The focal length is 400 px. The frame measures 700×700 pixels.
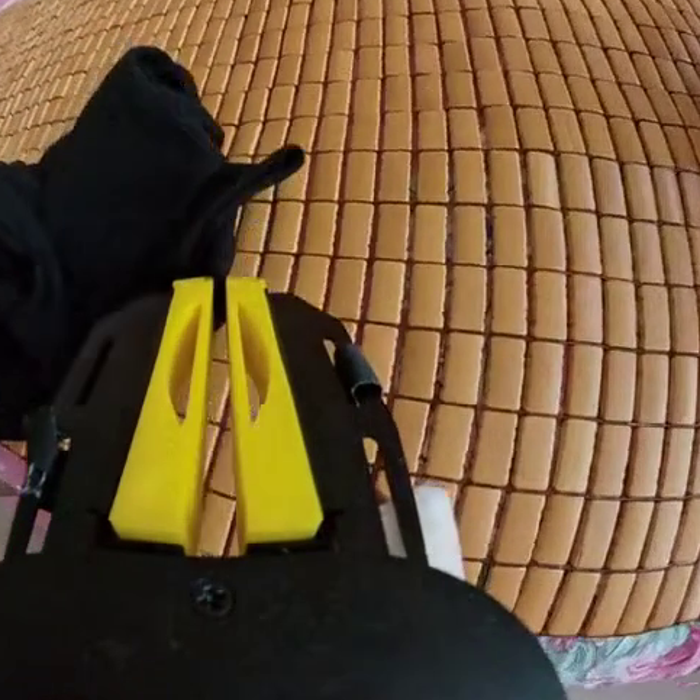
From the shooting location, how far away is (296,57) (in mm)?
331

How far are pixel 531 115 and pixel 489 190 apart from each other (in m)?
0.081

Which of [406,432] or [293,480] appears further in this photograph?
[406,432]

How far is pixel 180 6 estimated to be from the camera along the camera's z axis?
0.377 meters

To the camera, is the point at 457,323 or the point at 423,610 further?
the point at 457,323

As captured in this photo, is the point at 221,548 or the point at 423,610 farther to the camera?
the point at 221,548

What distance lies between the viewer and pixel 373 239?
0.940 ft

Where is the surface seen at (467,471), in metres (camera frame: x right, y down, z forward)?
(0.074, 0.074, 0.249)

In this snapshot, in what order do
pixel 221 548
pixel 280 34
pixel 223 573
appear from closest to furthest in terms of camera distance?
pixel 223 573
pixel 221 548
pixel 280 34

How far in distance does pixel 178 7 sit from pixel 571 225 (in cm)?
52.8

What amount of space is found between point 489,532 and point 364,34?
1.380 ft

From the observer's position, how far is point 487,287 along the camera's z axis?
26.7 cm

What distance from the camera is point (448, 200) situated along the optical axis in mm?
281

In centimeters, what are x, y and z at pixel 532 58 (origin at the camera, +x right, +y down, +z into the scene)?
(18.1, -23.6, 29.1)

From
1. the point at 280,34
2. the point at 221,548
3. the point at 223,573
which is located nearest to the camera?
the point at 223,573

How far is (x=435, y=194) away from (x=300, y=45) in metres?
0.222

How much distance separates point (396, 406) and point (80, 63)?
1.981 ft

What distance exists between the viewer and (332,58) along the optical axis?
32.5cm

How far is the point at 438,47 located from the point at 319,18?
134 millimetres

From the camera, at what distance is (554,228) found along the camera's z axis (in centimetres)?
26.6

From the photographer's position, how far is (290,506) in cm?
6.7

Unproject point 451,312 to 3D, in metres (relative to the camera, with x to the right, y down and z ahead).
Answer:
(0.067, -0.023, 0.268)

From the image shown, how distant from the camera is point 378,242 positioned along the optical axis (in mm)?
284
